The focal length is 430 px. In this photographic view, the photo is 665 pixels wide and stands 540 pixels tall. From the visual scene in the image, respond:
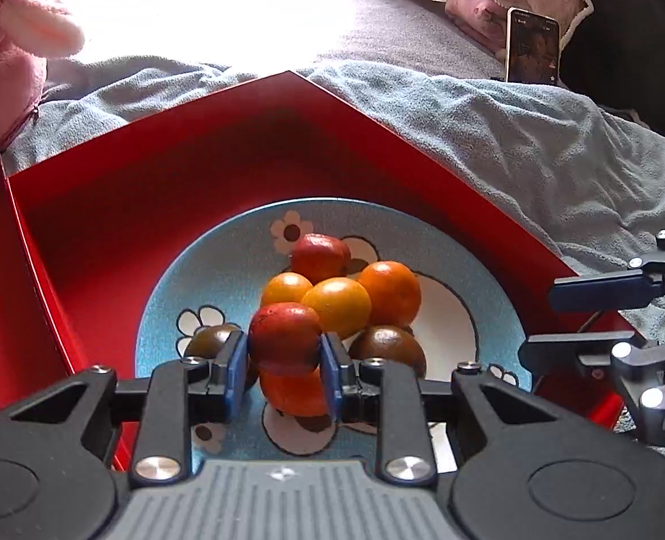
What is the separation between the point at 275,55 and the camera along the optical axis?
0.569 m

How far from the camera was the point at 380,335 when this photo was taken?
205 millimetres

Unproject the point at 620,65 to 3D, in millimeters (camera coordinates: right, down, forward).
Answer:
(509, -333, 543)

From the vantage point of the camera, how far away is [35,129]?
0.324 meters

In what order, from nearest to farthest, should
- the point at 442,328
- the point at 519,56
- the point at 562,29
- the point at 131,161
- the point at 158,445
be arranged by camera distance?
the point at 158,445 < the point at 442,328 < the point at 131,161 < the point at 519,56 < the point at 562,29

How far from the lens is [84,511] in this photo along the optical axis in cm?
4.8

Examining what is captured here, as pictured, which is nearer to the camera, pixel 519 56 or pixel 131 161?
pixel 131 161

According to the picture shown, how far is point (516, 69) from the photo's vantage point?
1.515ft

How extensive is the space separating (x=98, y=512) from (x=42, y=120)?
422 millimetres

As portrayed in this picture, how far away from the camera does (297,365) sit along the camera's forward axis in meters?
0.151

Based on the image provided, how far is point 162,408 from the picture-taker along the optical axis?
0.079m

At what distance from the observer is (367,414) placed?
0.107 meters

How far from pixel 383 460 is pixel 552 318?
0.210 meters

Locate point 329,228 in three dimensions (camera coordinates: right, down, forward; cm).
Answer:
(-0.2, -2.7, 27.1)

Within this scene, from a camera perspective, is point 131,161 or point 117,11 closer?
point 131,161

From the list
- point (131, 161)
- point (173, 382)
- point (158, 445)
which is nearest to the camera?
point (158, 445)

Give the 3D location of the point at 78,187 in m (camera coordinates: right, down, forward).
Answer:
(-0.172, -0.055, 0.248)

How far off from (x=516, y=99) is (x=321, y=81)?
0.194m

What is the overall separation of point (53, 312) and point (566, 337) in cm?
22.8

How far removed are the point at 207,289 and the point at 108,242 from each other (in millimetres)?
78

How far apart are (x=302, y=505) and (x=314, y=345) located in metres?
0.097

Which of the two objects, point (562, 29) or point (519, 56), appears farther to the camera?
point (562, 29)

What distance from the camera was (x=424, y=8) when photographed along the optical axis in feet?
2.647
